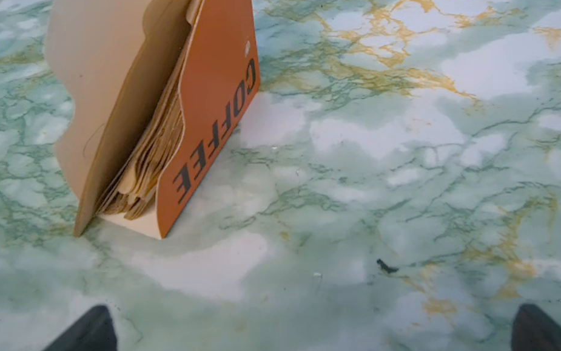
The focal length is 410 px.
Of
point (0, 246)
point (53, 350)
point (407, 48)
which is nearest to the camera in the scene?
point (53, 350)

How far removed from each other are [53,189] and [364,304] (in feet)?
0.59

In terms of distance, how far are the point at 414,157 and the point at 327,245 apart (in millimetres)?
65

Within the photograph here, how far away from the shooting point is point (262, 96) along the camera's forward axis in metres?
0.26

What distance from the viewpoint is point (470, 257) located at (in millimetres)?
183

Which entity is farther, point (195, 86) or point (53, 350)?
point (195, 86)

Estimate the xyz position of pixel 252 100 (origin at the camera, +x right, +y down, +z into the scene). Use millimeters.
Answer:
(-16, -46, 256)

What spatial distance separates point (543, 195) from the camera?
19.2 centimetres

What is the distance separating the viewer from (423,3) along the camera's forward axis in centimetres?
28.3

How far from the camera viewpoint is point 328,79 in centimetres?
25.5

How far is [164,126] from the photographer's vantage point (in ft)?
0.61

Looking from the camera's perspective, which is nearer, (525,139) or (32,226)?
(525,139)

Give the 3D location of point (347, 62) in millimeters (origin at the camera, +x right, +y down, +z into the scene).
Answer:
(46, -71, 261)

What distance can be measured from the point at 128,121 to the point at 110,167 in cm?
2.6

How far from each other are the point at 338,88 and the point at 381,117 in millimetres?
34

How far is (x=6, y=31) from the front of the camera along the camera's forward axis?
0.35 metres

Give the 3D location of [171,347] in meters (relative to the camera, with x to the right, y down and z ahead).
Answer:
(-0.043, 0.064, 0.187)

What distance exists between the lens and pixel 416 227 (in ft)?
0.64

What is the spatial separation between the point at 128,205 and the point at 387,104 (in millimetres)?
151

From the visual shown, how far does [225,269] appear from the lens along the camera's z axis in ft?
0.66

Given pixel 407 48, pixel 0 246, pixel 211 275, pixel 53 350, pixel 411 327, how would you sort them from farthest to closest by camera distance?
pixel 407 48 → pixel 0 246 → pixel 211 275 → pixel 411 327 → pixel 53 350

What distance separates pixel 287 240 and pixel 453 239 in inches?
3.02

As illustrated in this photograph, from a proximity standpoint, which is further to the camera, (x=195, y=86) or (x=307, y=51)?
(x=307, y=51)
